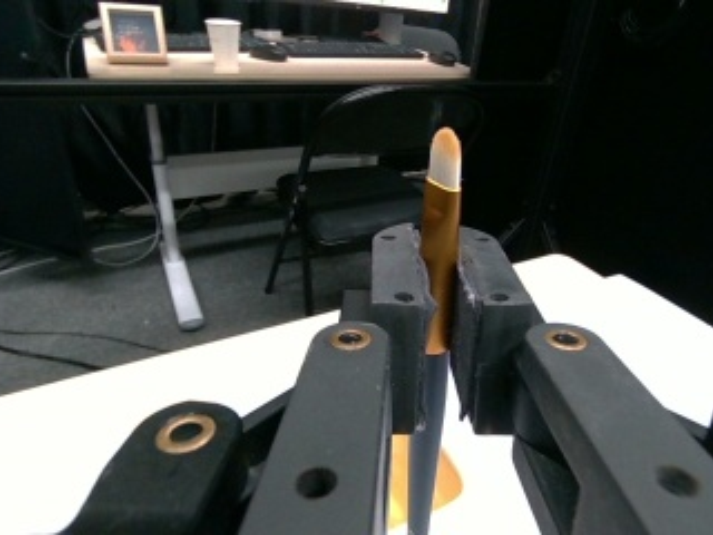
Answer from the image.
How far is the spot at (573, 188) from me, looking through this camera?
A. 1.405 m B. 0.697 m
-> A
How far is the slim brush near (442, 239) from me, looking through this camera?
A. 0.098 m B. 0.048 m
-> A
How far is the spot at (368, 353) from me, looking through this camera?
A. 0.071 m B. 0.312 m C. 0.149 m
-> A
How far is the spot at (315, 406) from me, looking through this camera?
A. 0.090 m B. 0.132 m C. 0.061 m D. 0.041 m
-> C
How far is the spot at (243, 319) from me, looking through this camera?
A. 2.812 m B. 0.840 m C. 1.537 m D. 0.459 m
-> C
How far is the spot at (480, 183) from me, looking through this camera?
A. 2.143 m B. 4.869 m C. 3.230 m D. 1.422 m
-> D
